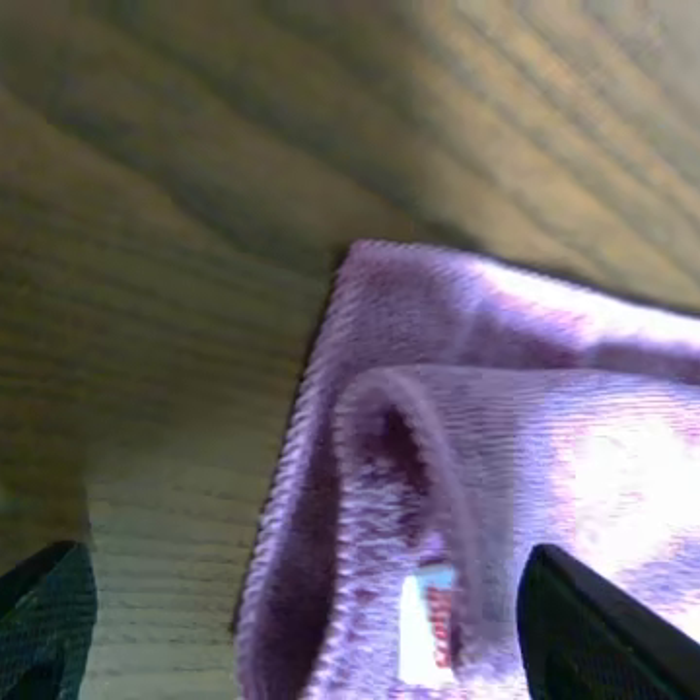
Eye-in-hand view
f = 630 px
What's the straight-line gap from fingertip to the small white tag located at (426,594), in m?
I'd put it at 0.032 m.
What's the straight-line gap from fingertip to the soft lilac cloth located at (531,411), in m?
I'd put it at 0.062 m.
